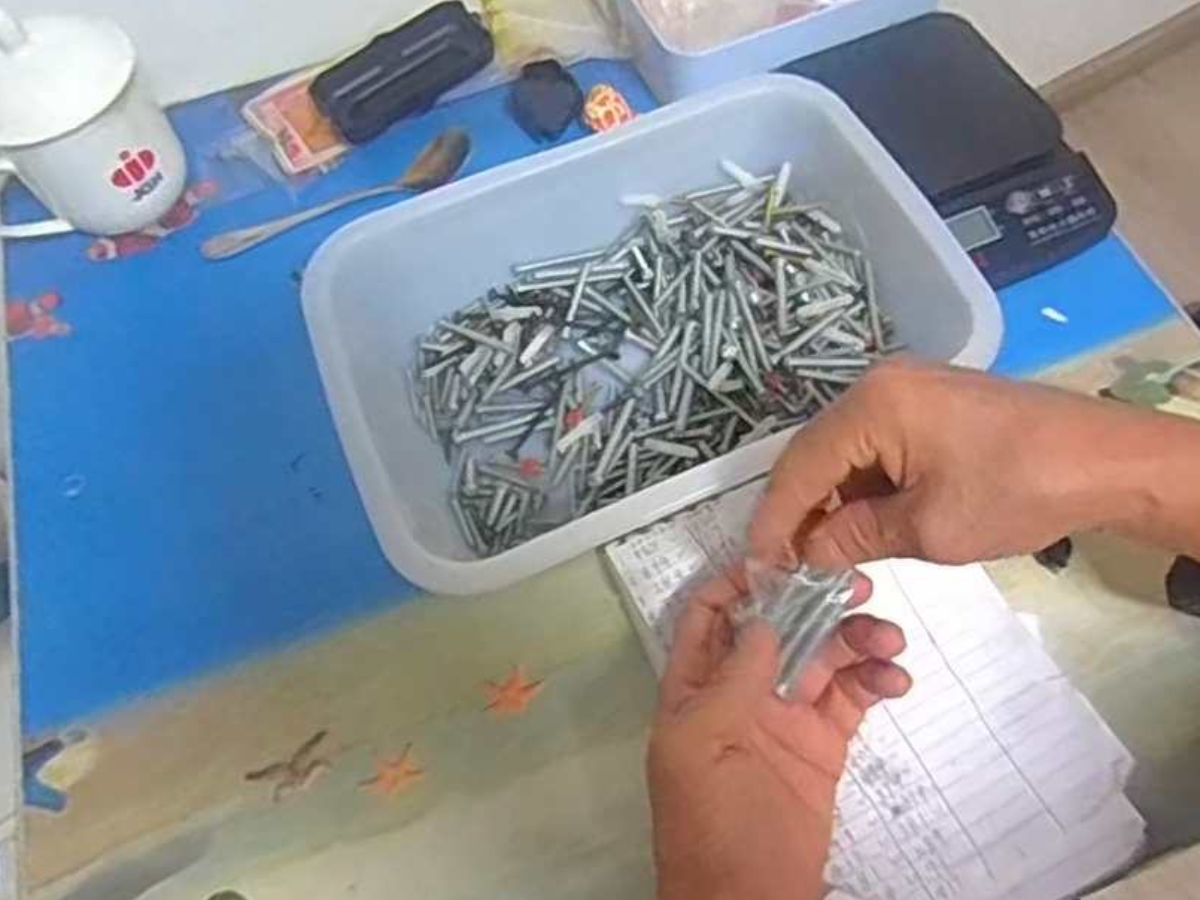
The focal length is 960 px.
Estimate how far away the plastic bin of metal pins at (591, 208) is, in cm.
47.4
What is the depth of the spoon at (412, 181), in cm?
55.9
